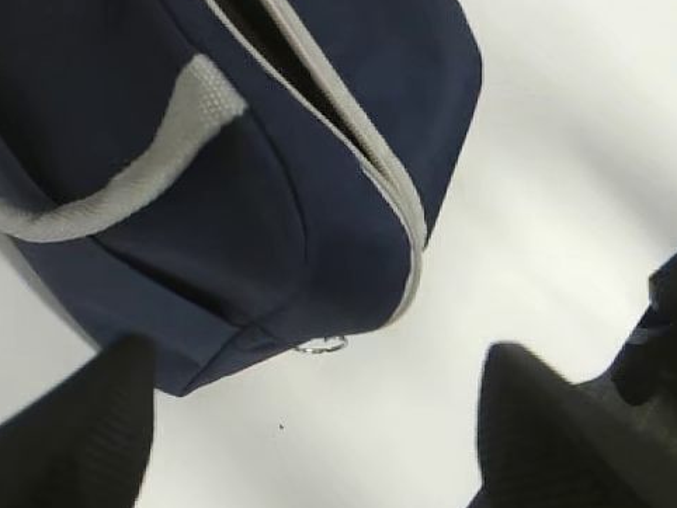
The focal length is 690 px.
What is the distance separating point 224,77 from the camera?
17.6 centimetres

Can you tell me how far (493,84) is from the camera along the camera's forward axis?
0.476m

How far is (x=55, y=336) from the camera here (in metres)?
0.332

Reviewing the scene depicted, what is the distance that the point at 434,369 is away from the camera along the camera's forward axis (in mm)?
396

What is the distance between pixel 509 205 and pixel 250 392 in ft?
0.682

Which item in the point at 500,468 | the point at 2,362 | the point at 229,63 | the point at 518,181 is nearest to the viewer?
the point at 500,468

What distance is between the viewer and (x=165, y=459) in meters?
0.333

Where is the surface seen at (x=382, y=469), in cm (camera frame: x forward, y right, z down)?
(36.7, 2.3, 11.2)

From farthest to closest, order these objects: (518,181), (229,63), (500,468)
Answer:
(518,181)
(229,63)
(500,468)

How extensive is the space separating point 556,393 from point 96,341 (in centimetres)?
27.7

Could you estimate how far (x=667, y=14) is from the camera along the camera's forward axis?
563 mm

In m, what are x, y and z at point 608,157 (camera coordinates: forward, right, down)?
(0.493, 0.189, -0.068)

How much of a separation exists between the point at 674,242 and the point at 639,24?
0.180 m

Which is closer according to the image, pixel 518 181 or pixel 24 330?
pixel 24 330

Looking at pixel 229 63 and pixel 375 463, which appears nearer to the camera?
pixel 229 63

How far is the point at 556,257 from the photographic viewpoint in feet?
1.481

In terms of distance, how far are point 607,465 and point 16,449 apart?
0.222ft

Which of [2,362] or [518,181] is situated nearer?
[2,362]

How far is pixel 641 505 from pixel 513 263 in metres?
0.373

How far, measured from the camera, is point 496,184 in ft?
1.480

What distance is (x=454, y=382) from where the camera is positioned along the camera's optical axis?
1.307 ft

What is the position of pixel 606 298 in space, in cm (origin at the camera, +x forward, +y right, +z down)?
(45.8, 17.2, 2.8)

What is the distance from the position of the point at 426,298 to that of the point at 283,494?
0.137 metres
